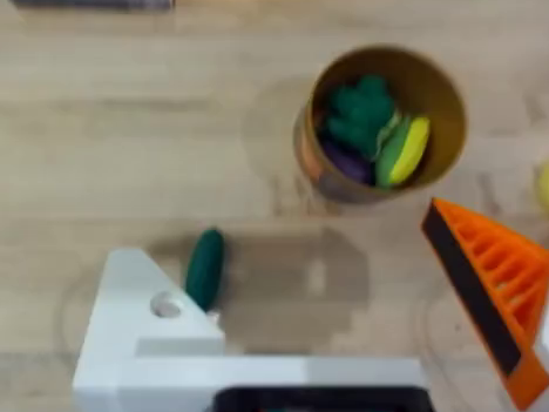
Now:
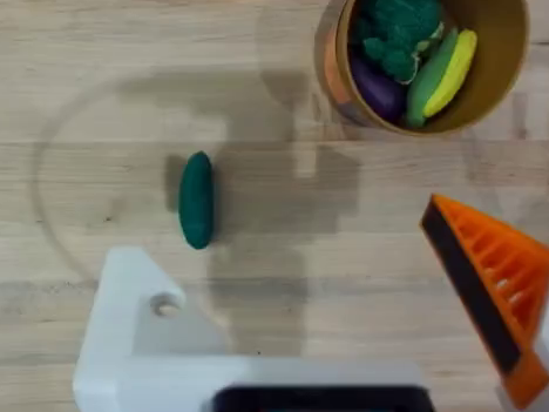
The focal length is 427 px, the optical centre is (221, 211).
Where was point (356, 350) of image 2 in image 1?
out of view
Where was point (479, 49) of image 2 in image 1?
[431, 129]
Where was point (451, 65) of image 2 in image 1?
[409, 141]
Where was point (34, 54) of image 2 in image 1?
[55, 146]
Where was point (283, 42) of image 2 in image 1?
[266, 135]
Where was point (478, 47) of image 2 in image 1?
[430, 127]
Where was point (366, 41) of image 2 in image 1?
[331, 123]
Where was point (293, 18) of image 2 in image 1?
[274, 116]
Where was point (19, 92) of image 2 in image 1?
[38, 176]
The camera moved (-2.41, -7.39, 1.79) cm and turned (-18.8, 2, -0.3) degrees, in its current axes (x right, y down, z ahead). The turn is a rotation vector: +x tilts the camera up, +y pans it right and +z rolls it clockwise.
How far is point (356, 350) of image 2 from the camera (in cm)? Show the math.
In image 1: out of view, so can't triangulate
Depth by eye ≈ 44.5 cm
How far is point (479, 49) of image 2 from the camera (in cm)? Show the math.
In image 1: (431, 129)
Lens distortion: small
With the camera's turn undone = (431, 129) rotated by (18.8, -2, 0.3) degrees = (439, -28)
Disparity in y = -28 − 49 = -77 px
Pixels from centre = -28 − 211 = -239 px
Depth = (focal length × move down − pixels from centre × move ahead) / disparity = (427 × (-7.39) − (-239) × 1.79) / (-77) = (-3155.53 − (-427.81)) / (-77) = -2727.72 / (-77) = 35.4 cm
